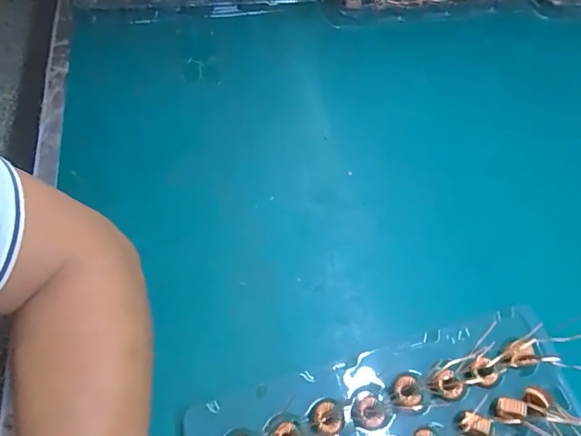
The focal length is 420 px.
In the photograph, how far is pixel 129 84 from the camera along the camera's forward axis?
0.495 metres

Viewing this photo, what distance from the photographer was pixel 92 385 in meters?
0.241

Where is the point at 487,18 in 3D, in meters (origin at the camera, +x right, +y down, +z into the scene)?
(0.272, -0.275, 0.567)

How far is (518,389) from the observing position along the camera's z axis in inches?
12.20

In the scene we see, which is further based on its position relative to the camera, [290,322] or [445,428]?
[290,322]

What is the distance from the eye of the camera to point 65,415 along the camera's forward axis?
0.234 m

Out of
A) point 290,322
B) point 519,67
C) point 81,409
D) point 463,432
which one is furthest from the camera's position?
point 519,67

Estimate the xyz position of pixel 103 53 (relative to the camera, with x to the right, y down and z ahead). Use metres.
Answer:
(-0.220, -0.195, 0.507)

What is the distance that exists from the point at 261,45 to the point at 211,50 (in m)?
0.063

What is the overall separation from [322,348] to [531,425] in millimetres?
160

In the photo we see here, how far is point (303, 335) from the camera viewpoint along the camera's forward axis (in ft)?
1.108

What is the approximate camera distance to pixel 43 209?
0.864 ft

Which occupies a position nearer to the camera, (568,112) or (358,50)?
(358,50)

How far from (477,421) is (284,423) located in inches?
5.54

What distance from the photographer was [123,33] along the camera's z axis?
0.509 m

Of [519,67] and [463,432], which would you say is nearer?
[463,432]

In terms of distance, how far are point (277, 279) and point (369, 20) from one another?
14.81 inches

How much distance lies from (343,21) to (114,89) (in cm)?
29.7

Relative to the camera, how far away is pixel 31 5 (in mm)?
1686

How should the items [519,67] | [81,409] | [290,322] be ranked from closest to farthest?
[81,409]
[290,322]
[519,67]

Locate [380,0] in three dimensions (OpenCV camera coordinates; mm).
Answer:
(119, -285, 546)

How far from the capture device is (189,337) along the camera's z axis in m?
0.332

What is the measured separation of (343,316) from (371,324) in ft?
0.082
